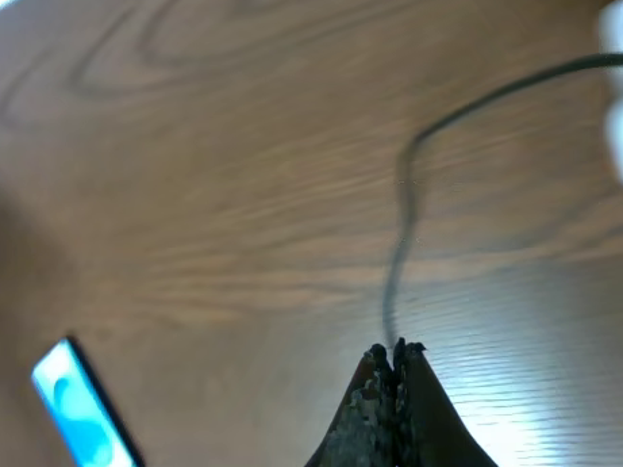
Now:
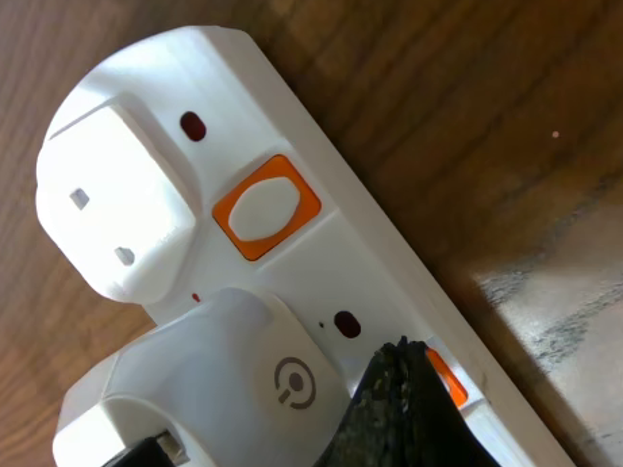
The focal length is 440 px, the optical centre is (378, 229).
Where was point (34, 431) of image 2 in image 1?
[373, 181]
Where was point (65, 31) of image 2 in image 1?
out of view
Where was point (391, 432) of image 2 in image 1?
on the gripper
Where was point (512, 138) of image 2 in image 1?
out of view
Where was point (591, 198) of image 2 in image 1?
out of view
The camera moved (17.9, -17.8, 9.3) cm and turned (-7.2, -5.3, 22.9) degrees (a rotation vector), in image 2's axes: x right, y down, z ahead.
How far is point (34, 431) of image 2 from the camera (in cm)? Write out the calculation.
In image 1: (373, 181)
Lens distortion: small
With the camera's turn undone = (373, 181) rotated by (7.2, 5.3, -22.9) degrees = (383, 123)
Shift in x = 383 - 34 = 349 px
Pixels from centre = 383 - 378 = 5 px
Depth = (focal length × move right - pixels from centre × move ahead) / shift = (440 × 17.9 - 5 × 9.3) / 349 = (7876 - 46.5) / 349 = 7829.5 / 349 = 22.4 cm
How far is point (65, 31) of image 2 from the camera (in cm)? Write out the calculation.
In image 1: out of view, so can't triangulate
Depth by eye ≈ 12.9 cm
